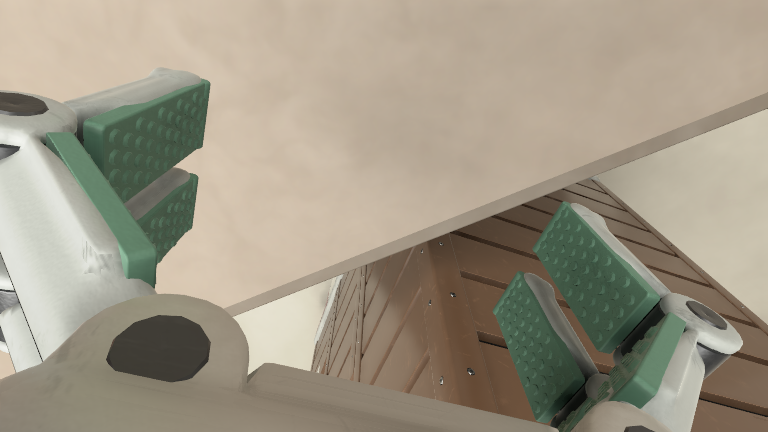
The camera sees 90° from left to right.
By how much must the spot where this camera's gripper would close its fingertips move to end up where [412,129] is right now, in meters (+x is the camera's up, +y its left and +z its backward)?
(0.055, -0.022, -0.122)

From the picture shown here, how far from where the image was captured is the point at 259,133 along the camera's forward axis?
25.2 cm

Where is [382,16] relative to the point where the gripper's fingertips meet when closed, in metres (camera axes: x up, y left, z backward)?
(0.112, -0.002, -0.090)

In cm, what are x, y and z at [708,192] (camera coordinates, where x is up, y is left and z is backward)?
(6.7, -92.7, -110.9)

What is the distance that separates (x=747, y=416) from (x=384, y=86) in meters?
0.409

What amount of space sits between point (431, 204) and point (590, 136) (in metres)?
0.113

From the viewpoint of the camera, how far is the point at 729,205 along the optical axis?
1.130m

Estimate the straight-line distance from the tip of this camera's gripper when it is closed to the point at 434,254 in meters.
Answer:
0.255

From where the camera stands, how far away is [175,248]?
0.972ft

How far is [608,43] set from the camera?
0.742 ft

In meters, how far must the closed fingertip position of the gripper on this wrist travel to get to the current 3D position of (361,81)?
0.135

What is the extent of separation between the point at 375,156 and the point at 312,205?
5.9 cm

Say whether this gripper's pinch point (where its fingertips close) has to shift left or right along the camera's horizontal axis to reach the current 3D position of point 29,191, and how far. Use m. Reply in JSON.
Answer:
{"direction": "left", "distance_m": 0.046}

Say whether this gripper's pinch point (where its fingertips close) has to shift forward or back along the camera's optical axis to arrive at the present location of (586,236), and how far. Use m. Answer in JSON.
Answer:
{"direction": "back", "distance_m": 0.017}

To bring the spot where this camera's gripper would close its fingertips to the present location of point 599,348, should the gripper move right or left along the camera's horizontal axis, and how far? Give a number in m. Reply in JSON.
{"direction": "right", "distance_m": 0.057}

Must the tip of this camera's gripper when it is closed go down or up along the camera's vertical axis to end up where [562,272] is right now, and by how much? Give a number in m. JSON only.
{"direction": "down", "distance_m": 0.018}

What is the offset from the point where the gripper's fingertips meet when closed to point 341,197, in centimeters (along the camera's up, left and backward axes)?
(1.2, 2.7, -14.6)

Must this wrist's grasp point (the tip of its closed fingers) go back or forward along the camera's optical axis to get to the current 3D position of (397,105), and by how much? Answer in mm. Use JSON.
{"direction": "forward", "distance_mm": 114}

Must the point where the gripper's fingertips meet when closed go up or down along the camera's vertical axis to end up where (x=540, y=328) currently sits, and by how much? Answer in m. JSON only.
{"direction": "down", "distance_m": 0.036}

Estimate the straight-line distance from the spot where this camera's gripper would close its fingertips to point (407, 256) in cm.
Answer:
33.6
